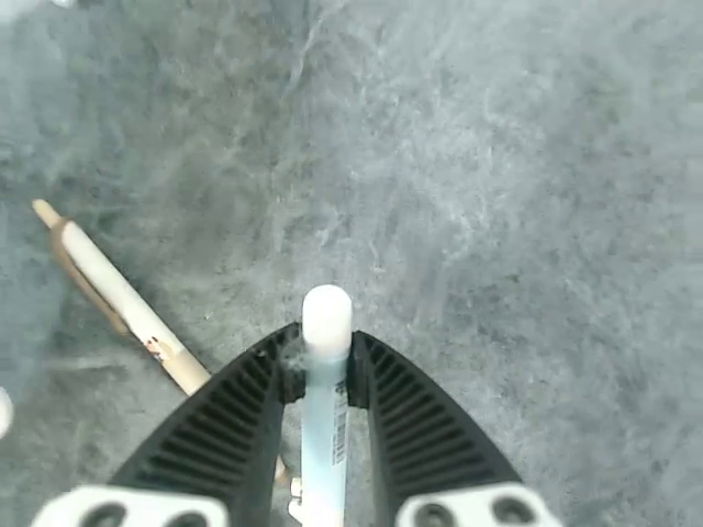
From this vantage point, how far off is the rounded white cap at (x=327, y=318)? 12.0 centimeters
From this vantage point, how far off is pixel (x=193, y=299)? 20.1 centimeters
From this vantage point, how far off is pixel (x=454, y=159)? 21.0 centimeters
